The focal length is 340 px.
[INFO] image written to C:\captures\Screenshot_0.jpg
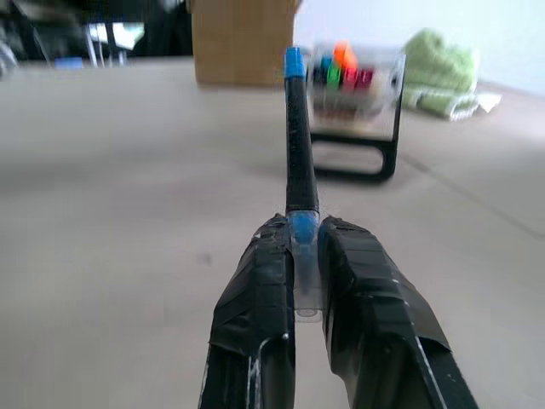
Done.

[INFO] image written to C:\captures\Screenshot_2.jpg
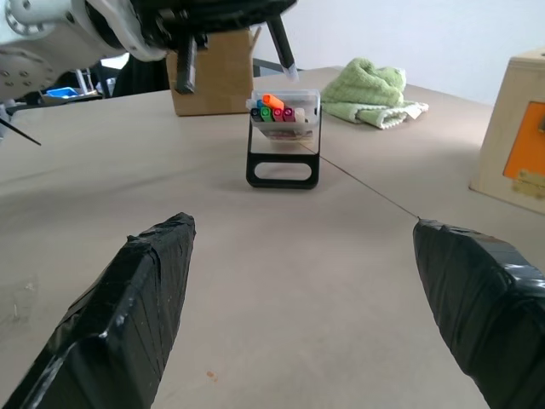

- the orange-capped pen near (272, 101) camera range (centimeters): 32.2
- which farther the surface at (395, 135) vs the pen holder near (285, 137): surface at (395, 135)
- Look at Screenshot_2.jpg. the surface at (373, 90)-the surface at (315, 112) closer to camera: surface at (315, 112)
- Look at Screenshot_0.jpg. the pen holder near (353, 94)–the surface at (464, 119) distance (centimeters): 23.8
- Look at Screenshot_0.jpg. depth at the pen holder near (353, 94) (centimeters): 24.7
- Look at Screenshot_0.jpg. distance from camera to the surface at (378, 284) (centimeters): 6.4
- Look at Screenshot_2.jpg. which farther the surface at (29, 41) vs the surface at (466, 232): surface at (29, 41)
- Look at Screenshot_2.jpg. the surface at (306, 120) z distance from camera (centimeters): 33.1
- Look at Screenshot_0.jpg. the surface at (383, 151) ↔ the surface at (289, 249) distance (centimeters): 19.6
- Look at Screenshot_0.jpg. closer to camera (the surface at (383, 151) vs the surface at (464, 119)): surface at (383, 151)
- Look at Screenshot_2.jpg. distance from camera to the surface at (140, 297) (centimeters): 6.2
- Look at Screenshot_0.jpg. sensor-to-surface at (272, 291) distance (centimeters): 6.3
